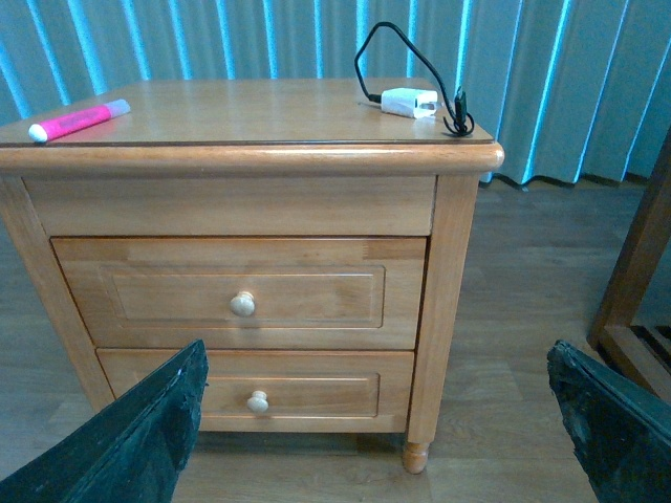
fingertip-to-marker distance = 16 inches.
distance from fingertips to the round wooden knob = 13 inches.
